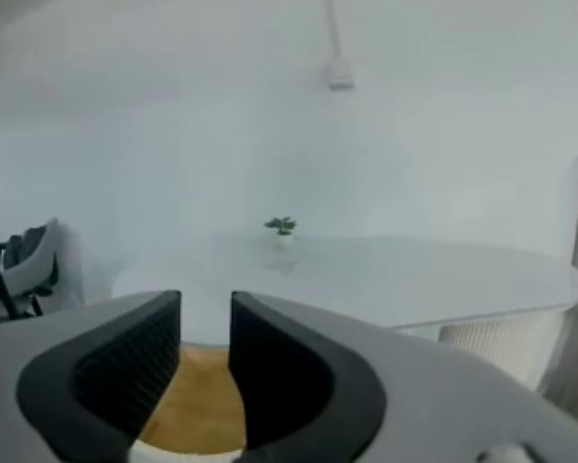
the point at (45, 91) range from camera: 84.2 centimetres
the point at (260, 149) depth estimate: 90.9 centimetres
the point at (7, 223) z-depth: 103.7 centimetres
camera depth of the point at (359, 83): 84.9 centimetres
